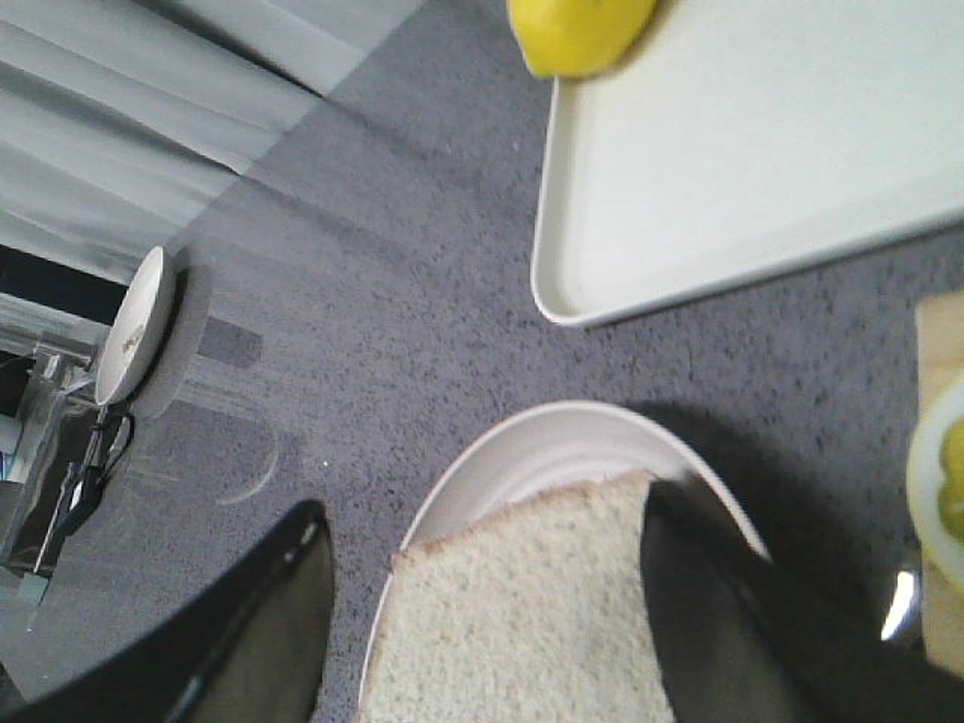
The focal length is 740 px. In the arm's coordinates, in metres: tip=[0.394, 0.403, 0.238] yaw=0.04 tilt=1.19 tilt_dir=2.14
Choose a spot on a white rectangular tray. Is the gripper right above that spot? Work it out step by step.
White rectangular tray: pixel (768, 139)
Going straight down, the gripper lands at: (894, 638)
Offset right in the picture ≈ 0.008 m (measured parallel to the ground, though from here the point appears left of the landing spot)
Offset up in the picture ≈ 0.166 m
Picture right, in the arm's axes = (cos(yaw), sin(yaw)) = (cos(0.04), sin(0.04)) = (0.999, 0.040)
Picture up, in the arm's axes = (-sin(yaw), cos(yaw)) = (-0.040, 0.999)
Move = offset right × picture right + offset up × picture up = 0.008 × (0.999, 0.040) + 0.166 × (-0.040, 0.999) = (0.001, 0.166) m
New position = tip + move = (0.394, 0.403) + (0.001, 0.166) = (0.395, 0.569) m
Distance to move = √(0.001² + 0.166²) = 0.166 m
Lined up (within 0.02 m)? 0.166 ≥ 0.02, so no
